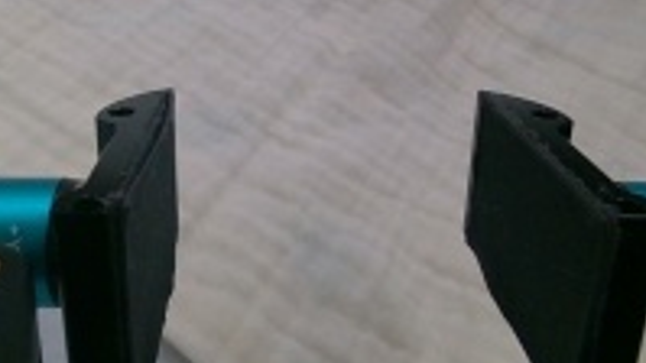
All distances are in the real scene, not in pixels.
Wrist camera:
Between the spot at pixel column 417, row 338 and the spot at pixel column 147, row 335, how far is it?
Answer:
4.2 in.
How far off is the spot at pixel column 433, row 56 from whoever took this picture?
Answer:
9.3 in.
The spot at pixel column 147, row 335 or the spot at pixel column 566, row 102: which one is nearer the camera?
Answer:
The spot at pixel column 147, row 335.
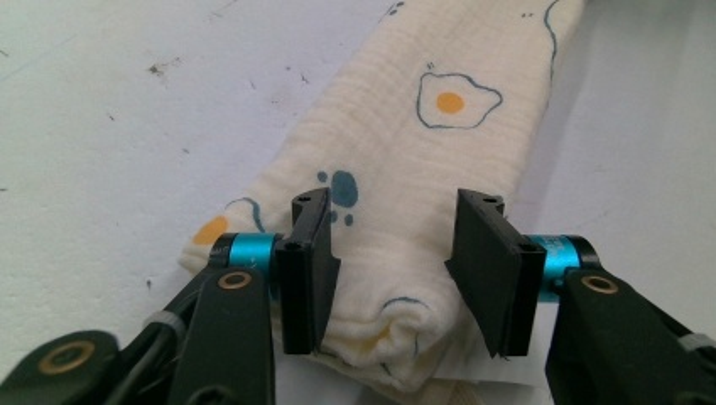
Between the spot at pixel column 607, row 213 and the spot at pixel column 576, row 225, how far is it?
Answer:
0.6 in.
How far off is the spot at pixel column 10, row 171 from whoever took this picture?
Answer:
4.7 in.
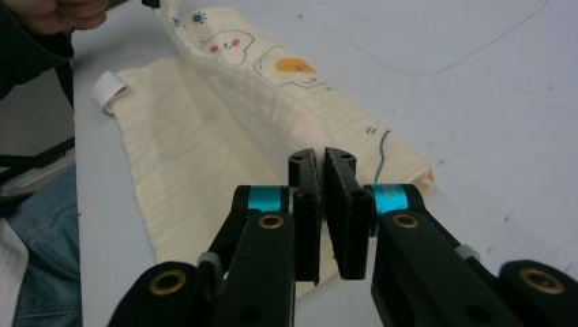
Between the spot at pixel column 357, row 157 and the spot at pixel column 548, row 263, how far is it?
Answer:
3.9 in.
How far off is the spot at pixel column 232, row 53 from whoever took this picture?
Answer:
10.8 in.
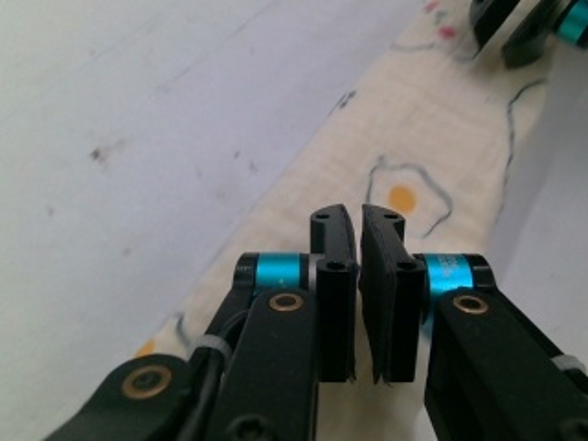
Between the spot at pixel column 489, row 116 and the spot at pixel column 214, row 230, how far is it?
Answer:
4.9 in.
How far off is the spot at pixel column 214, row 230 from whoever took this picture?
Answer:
5.7 in.
